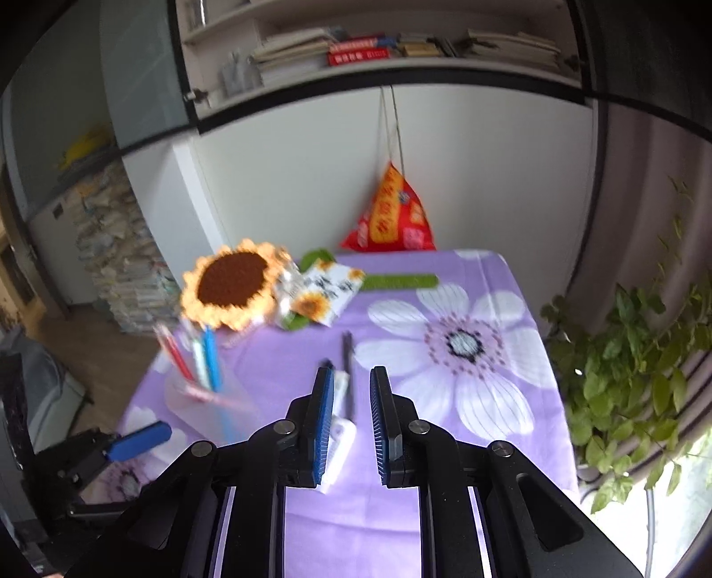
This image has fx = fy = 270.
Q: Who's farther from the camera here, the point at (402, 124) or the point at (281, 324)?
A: point at (402, 124)
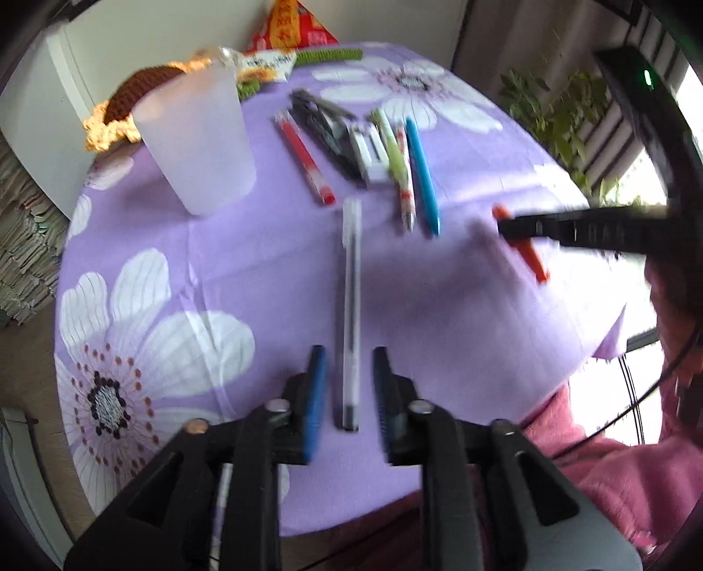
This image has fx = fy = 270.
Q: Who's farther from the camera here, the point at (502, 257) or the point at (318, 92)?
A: point at (318, 92)
